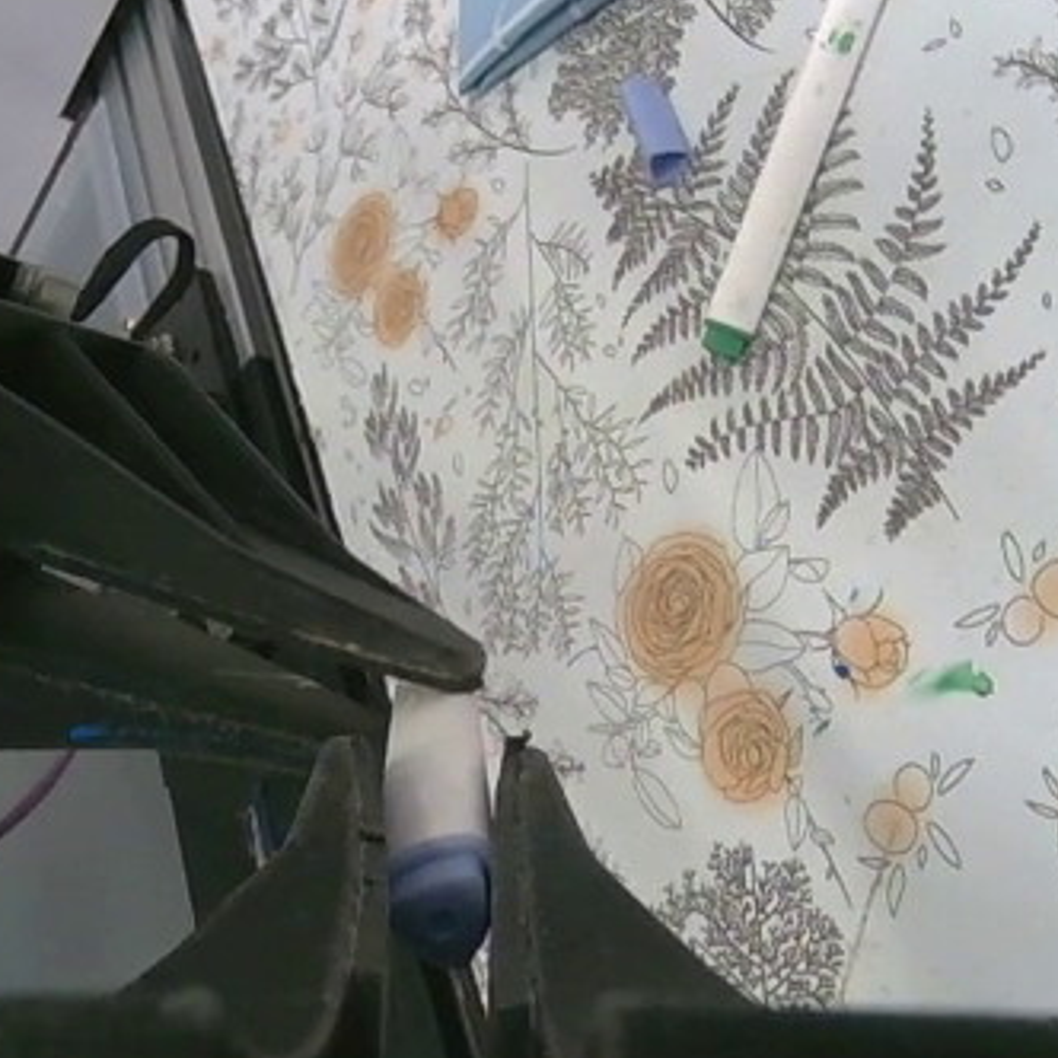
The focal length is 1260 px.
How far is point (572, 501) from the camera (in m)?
0.36
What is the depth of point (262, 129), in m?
0.54
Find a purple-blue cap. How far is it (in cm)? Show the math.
Position in the image: (664, 141)
Opposite edges: (639, 74), (675, 183)
Size in the image = √((675 - 639)² + (183 - 74)²) = 115 px
Physical size ≈ 3.2 cm
Depth = focal length × physical size / size in the image = 1260 × 3.2 / 115 = 35.1 cm
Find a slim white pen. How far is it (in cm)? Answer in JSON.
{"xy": [855, 4], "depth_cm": 29.3}
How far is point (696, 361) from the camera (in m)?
0.33
